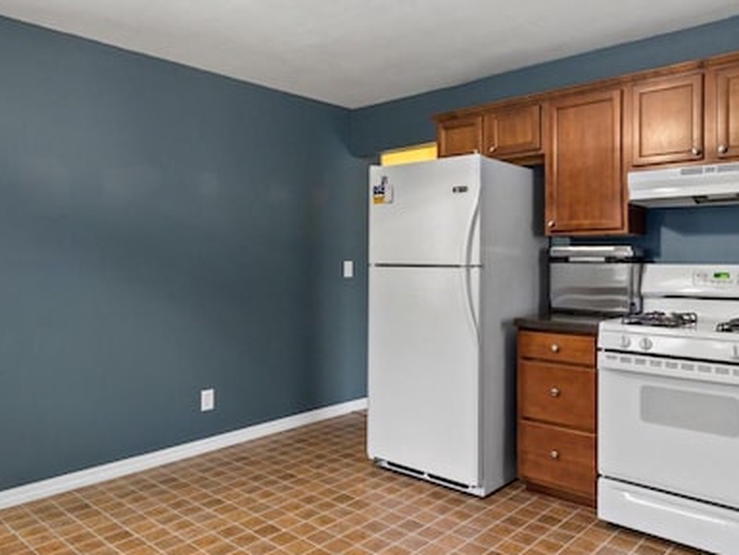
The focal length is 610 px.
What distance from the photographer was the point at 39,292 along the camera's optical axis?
10.9 ft

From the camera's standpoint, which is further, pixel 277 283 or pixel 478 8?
pixel 277 283

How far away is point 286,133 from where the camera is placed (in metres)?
4.42

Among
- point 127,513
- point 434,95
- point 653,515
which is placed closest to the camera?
point 653,515

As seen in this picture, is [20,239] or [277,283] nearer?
[20,239]

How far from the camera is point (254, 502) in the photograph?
322cm

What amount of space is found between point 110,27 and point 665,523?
359 cm

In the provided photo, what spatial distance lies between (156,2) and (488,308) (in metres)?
2.21

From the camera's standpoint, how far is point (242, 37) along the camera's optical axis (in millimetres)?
3329

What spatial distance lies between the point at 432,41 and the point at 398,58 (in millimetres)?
357

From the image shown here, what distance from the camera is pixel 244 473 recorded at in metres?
3.64

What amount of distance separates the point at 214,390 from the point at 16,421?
1.11m

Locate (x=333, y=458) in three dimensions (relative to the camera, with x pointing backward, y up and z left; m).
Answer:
(-3.87, -1.11, 0.21)

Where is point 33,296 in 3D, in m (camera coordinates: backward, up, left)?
(-3.30, -0.09, 1.71)

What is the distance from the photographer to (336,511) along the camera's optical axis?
3077mm

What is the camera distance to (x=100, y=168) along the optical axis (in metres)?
3.51

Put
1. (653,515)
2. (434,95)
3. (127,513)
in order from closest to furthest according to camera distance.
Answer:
(653,515), (127,513), (434,95)

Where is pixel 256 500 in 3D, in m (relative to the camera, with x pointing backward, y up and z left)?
(-3.24, -1.13, 0.56)

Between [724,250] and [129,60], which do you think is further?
[129,60]

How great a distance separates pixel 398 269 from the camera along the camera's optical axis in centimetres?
350

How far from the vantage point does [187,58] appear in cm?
372

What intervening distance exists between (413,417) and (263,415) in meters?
1.33

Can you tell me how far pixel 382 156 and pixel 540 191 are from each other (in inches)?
81.8
